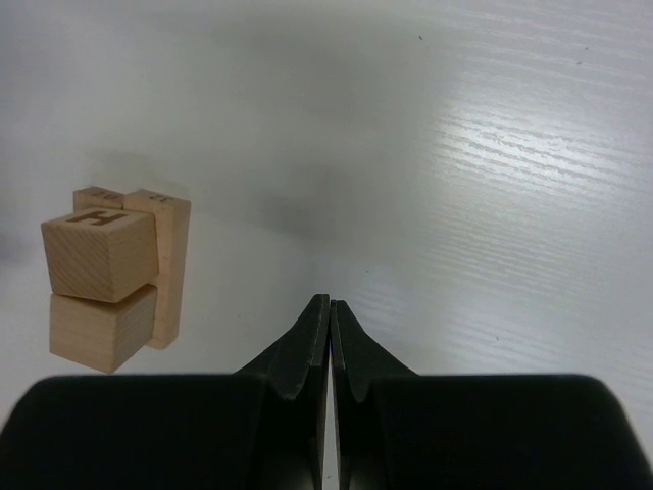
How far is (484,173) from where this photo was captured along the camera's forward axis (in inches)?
6.33

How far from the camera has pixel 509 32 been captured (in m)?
0.144

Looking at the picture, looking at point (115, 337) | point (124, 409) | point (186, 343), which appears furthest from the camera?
point (186, 343)

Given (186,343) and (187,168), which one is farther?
(186,343)

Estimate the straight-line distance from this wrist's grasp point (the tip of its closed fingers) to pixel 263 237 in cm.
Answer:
5.4

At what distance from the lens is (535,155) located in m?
0.156

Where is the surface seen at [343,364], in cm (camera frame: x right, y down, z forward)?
(0.2, 2.4, 8.3)

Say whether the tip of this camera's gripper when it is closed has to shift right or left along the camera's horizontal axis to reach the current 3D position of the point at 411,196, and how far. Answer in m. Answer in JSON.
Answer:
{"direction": "right", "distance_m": 0.035}

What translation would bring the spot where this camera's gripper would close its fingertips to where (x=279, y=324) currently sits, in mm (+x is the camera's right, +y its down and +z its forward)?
(-24, 15, 49)

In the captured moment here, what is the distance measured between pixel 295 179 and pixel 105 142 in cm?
9.1

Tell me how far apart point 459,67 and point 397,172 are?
4.5 cm

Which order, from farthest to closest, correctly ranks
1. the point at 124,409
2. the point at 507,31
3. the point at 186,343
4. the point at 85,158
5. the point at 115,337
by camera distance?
the point at 186,343
the point at 85,158
the point at 115,337
the point at 507,31
the point at 124,409

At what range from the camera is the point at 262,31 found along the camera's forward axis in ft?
0.518

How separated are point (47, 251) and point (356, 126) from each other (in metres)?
0.132

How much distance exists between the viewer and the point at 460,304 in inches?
7.06

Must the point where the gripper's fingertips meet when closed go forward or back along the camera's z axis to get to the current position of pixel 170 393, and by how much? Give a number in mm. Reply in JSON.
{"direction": "back", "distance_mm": 116}

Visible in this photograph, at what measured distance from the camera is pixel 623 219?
157 millimetres

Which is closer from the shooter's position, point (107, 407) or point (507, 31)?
point (107, 407)

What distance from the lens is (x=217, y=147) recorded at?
175 mm

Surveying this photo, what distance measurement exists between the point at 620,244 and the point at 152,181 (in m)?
0.204

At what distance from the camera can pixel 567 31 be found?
0.141m

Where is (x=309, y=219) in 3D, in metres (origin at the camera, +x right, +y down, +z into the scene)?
(-0.011, -0.013, 0.179)

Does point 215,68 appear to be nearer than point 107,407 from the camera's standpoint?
No

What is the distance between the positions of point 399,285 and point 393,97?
0.262 feet

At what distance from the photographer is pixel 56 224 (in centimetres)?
15.2

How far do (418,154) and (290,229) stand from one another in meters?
0.064

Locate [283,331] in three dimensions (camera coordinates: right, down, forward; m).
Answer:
(-0.025, 0.040, 0.199)
